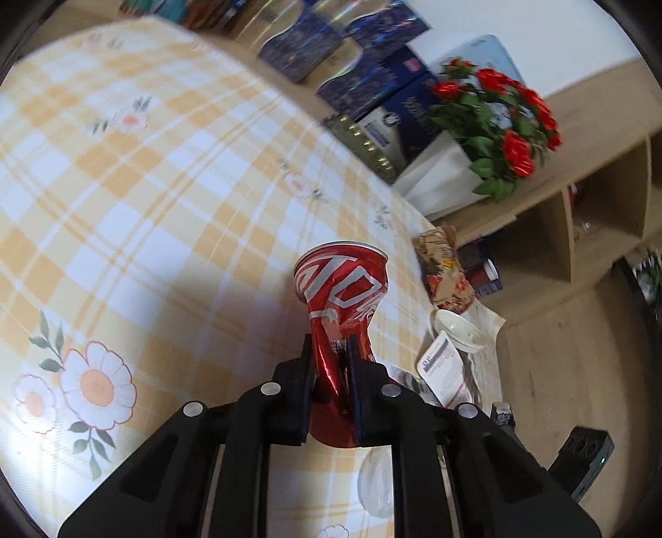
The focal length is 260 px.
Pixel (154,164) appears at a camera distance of 12.7 centimeters.
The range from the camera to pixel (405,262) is 34.6 centimeters.
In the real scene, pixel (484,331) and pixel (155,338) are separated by 76.0 centimeters, point to point.
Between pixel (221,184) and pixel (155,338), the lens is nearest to pixel (155,338).
